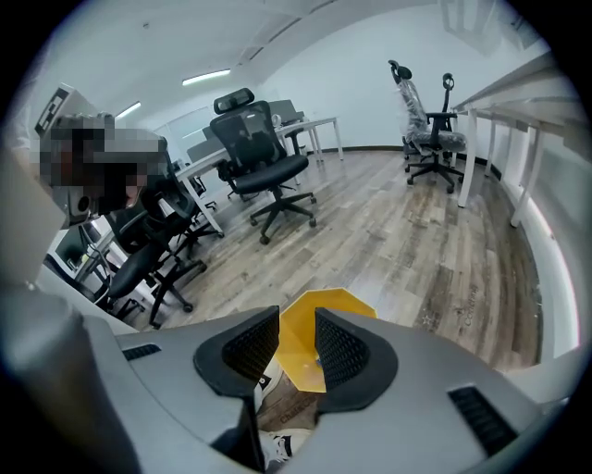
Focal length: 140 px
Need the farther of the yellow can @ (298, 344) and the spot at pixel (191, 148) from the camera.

The spot at pixel (191, 148).

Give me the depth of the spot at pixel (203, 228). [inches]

57.1 in.

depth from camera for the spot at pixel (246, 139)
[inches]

38.0 in.

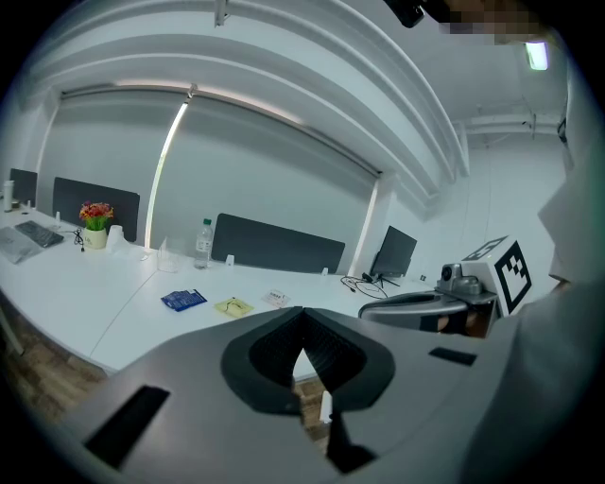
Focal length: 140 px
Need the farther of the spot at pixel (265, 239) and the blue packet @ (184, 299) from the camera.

The spot at pixel (265, 239).

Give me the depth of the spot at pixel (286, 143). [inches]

36.3 in.

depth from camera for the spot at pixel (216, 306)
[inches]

14.5 in.

